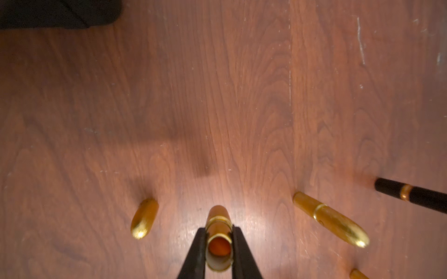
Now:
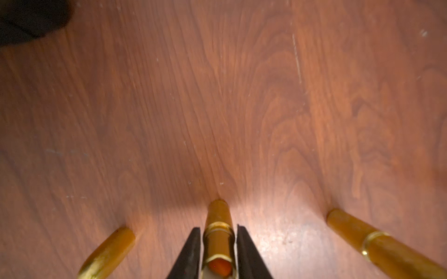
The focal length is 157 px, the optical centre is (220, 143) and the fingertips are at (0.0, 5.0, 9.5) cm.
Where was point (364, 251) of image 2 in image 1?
[314, 215]
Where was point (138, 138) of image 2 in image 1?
[170, 128]
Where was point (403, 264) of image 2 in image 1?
[333, 218]
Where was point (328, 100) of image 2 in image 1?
[304, 120]
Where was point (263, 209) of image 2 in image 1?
[255, 189]
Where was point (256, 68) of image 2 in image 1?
[263, 90]
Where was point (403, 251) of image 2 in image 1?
[333, 212]
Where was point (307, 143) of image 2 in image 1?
[288, 147]
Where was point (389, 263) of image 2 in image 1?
[326, 219]
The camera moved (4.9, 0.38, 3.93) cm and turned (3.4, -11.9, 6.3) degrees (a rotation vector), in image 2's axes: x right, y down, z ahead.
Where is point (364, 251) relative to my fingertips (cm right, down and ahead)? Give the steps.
In image 1: (314, 215)
Lens distortion: small
Corrected for the turn = (314, 215) rotated by (-3.4, 11.9, -6.3) degrees = (380, 226)
Shift in y = 226 - 251 = -25 px
Pixels from centre = 226 - 143 = 83 px
Depth = (focal length × move down - pixels from centre × move ahead) / shift = (157 × 0.38 - 83 × 3.93) / (-25) = (59.66 - 326.19) / (-25) = -266.53 / (-25) = 10.7 cm
Right of the camera ≈ 9.9 cm
Down from the camera ≈ 6.9 cm
Offset = (right, down, depth) - fingertips = (9.9, 6.9, 10.7) - (0.0, 5.0, 9.5) = (9.9, 1.9, 1.2) cm
If I closed now, would that point be between the fingertips? no
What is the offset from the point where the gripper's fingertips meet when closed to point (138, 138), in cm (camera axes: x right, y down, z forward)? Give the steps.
In image 1: (170, 128)
Lens distortion: small
Corrected for the turn = (170, 128) rotated by (-3.4, 11.9, -6.3) degrees = (203, 141)
Shift in x = 203 - 138 = 65 px
Pixels from centre = 203 - 220 = -17 px
Depth = (focal length × move right - pixels from centre × move ahead) / shift = (157 × 4.9 - (-17) × 3.93) / 65 = (769.3 - (-66.81)) / 65 = 836.11 / 65 = 12.9 cm
Right of the camera = (x - centre x) × depth / focal length = (138 - 220) × 12.9 / 157 = -6.7 cm
Down from the camera = (y - centre y) × depth / focal length = (138 - 143) × 12.9 / 157 = -0.4 cm
Offset = (right, down, depth) - fingertips = (-6.7, -0.4, 12.9) - (0.0, 5.0, 9.5) = (-6.7, -5.4, 3.4) cm
If I closed now, would that point be between the fingertips? no
